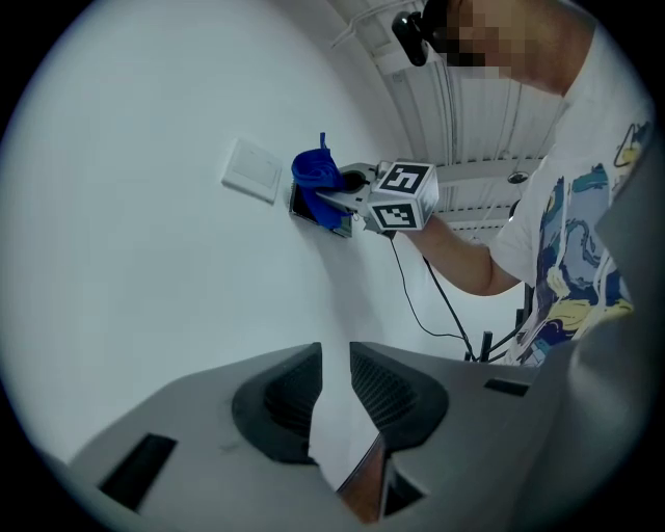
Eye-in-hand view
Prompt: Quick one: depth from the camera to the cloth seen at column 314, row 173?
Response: 8.8 in

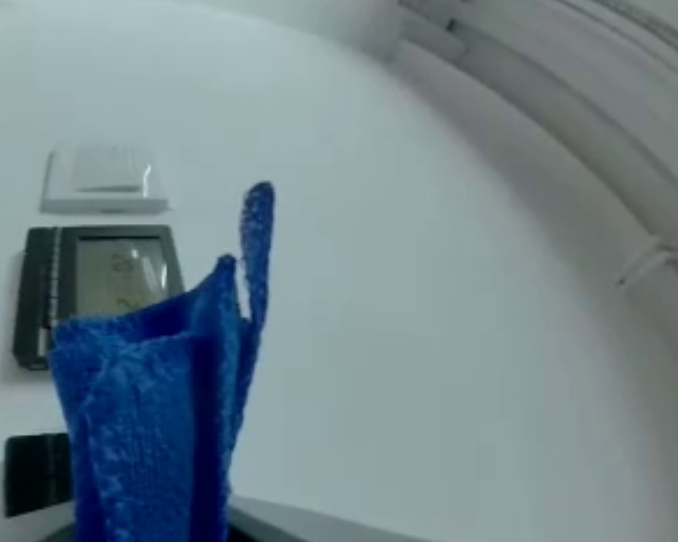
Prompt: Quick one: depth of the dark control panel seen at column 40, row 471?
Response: 3.1 in

